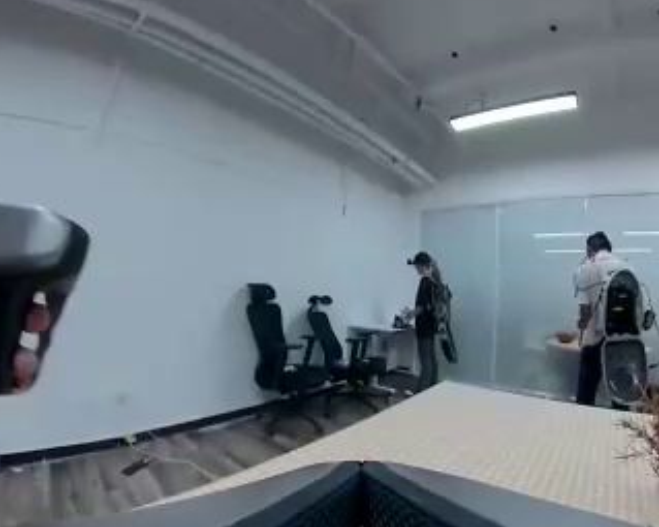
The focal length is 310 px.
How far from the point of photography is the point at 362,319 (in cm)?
366.6

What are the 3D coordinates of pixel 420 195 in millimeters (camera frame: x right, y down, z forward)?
(1321, -1025, 4459)

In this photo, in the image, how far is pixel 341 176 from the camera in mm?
3624

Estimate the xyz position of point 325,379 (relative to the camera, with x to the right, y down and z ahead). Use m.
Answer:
(-0.049, 1.031, 2.666)

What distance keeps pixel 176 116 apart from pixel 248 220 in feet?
3.459

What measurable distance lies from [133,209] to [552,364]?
14.393ft

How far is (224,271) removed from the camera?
258.2cm

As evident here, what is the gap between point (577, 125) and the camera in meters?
2.980

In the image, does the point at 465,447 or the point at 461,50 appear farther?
the point at 461,50

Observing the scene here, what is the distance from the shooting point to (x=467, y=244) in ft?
12.754

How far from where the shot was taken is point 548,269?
3132 millimetres

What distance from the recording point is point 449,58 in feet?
10.149

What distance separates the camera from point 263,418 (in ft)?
8.461

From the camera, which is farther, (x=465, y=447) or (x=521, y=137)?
(x=521, y=137)

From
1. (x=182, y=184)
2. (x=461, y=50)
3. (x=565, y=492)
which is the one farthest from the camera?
(x=461, y=50)

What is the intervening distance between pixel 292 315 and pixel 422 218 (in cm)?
249.8

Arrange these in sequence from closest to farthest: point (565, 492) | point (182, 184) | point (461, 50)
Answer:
point (565, 492)
point (182, 184)
point (461, 50)

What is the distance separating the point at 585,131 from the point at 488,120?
1483mm

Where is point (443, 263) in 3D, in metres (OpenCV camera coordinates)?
(1.556, -0.019, 4.111)

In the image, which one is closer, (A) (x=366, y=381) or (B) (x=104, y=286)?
(B) (x=104, y=286)

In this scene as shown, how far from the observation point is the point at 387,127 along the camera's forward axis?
12.793 feet

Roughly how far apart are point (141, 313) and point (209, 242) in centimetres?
76.6

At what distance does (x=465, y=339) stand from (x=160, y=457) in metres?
3.575
